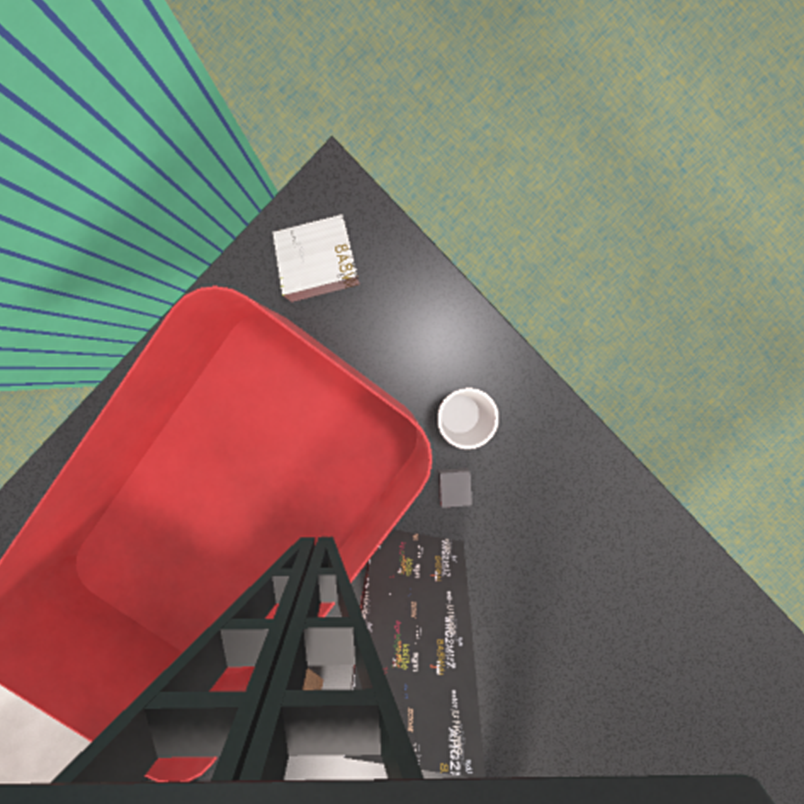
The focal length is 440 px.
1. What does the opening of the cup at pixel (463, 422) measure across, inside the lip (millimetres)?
50 millimetres
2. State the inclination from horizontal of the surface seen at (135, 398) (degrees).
90°
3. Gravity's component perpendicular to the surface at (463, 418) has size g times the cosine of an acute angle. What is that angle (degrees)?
1°
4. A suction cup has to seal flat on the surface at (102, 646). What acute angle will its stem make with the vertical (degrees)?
90°
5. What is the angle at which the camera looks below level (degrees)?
85°
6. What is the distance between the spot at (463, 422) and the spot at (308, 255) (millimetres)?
216 millimetres
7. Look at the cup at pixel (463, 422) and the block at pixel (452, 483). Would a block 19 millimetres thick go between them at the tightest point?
yes
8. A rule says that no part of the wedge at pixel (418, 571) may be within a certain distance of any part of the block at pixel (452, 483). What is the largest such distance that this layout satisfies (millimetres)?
36 millimetres
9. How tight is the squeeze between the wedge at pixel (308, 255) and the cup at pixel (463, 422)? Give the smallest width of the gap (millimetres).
134 millimetres
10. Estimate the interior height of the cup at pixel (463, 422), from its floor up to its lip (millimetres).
44 millimetres
